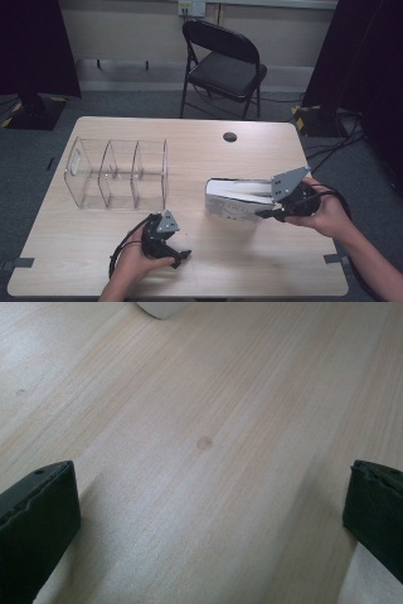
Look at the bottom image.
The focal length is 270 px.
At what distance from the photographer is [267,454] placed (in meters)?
0.110

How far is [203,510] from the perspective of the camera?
9.8 centimetres

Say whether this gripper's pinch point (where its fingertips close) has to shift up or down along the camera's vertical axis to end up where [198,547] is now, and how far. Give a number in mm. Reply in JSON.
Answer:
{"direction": "down", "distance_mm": 24}

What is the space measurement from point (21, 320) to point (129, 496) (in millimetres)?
116

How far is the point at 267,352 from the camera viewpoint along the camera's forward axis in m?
0.136

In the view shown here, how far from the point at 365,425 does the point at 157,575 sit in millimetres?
103

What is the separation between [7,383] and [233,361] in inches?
4.13

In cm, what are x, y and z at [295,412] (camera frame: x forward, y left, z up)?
(12.0, -4.0, 1.8)

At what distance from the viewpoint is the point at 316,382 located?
0.129 m

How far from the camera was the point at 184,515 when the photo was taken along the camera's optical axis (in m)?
0.096

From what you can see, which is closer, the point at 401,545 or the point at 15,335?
the point at 401,545

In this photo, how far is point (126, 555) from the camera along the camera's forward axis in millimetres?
89

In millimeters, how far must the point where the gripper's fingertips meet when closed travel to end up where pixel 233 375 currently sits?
47

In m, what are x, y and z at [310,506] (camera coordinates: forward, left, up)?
(0.101, -0.039, -0.019)

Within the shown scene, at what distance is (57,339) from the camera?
5.21 inches

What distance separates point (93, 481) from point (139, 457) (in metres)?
0.019

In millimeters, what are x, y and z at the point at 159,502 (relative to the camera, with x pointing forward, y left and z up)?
(98, 15, -18)

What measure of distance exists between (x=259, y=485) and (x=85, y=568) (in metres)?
0.067

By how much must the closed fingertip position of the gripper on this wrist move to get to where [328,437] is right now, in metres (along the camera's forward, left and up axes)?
(0.001, -0.049, 0.014)

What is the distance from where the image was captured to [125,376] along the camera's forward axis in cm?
12.3

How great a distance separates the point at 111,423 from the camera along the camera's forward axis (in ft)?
0.367

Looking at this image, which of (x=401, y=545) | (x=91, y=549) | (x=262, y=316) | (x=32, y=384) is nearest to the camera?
(x=401, y=545)

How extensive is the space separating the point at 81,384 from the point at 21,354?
3.7 centimetres

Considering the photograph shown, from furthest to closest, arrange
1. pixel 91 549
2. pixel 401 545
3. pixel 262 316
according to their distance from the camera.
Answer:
pixel 262 316
pixel 91 549
pixel 401 545

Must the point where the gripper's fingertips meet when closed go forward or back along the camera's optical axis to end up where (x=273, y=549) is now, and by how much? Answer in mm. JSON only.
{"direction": "back", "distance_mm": 21}

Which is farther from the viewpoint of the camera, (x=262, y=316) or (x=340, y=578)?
(x=262, y=316)
